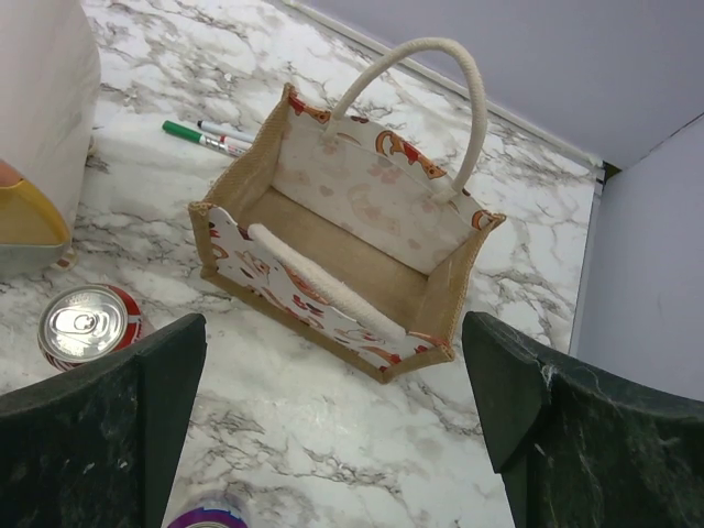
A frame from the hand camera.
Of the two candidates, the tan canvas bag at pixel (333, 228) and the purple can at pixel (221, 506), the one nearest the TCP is the purple can.
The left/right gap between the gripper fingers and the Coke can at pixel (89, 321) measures 170 mm to the left.
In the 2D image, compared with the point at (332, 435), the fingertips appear higher.
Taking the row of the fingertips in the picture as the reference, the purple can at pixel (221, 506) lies below it.
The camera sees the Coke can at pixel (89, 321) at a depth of 289 mm.
